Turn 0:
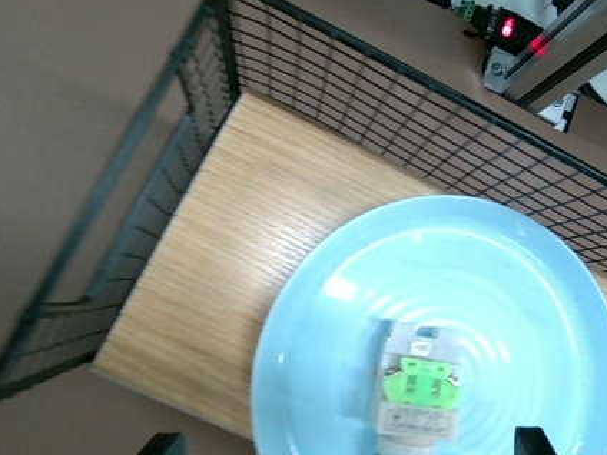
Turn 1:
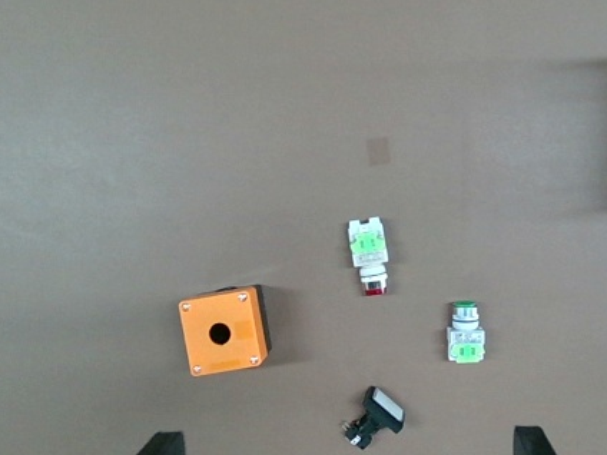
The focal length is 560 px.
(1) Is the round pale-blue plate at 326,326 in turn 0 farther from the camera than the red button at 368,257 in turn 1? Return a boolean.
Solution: false
